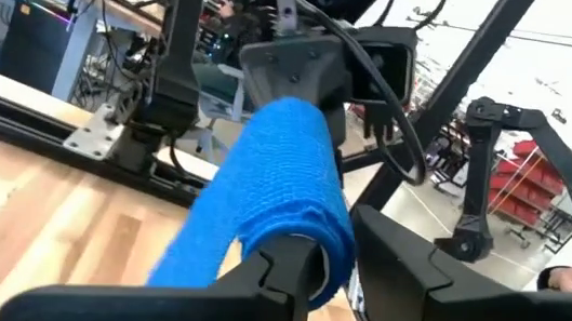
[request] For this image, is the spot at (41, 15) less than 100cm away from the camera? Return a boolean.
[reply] false
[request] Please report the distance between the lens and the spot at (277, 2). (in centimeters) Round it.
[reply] 20cm, roughly.
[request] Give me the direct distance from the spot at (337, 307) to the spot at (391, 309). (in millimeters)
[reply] Best guess: 478mm.
